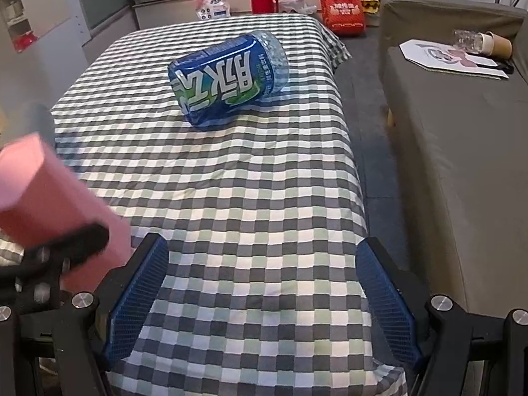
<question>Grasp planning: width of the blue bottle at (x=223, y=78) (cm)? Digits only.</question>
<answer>6.6</answer>
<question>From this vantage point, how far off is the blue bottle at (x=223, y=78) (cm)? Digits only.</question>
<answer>27.5</answer>
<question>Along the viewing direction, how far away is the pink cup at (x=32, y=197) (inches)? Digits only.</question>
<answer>4.4</answer>
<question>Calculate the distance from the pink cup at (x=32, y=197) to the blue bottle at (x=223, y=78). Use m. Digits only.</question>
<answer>0.199</answer>
